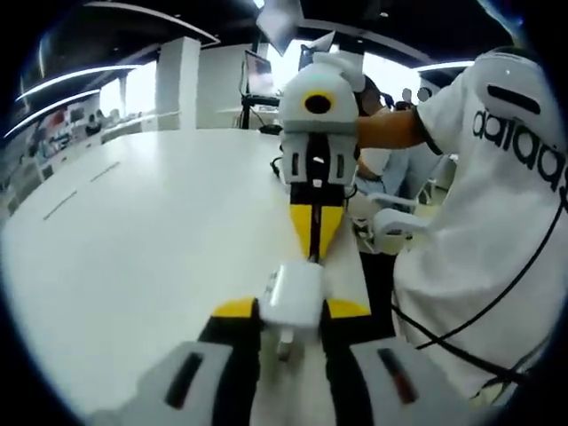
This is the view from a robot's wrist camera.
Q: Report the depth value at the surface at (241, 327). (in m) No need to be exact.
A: 0.07
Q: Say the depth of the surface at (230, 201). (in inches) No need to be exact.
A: 10
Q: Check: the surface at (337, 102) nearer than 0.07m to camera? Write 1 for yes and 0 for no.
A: 0
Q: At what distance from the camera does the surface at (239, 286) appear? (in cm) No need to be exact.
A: 14
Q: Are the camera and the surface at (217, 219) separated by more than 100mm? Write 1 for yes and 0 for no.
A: 1
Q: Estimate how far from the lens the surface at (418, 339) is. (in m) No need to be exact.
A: 0.17
